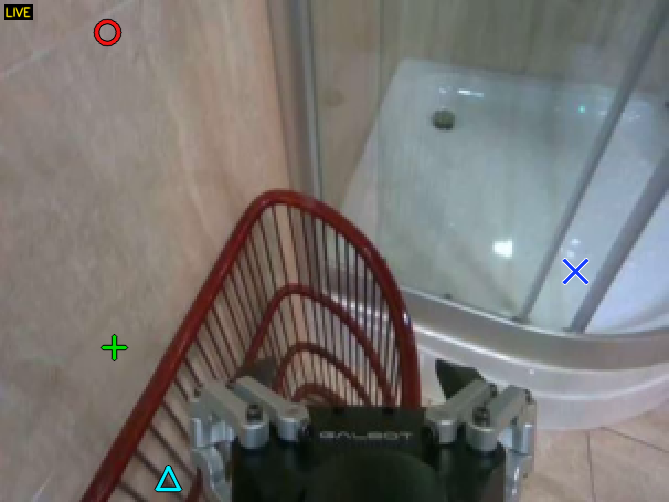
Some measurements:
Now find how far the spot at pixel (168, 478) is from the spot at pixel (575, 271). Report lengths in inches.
21.2
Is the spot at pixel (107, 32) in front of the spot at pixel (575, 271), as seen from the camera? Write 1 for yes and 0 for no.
1
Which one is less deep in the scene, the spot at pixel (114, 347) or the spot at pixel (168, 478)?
spot at pixel (114, 347)
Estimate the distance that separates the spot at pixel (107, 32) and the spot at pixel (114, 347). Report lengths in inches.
6.6
